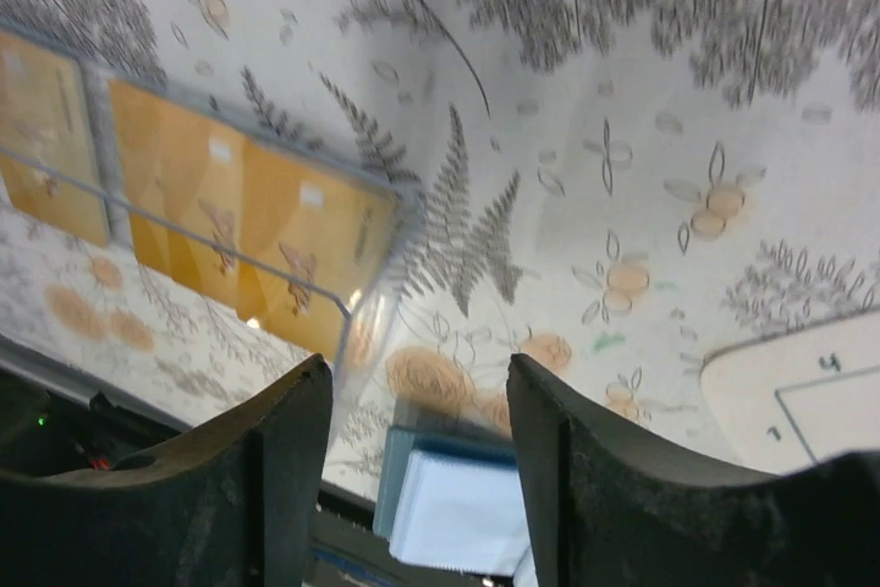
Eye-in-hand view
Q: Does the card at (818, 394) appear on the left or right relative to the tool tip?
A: right
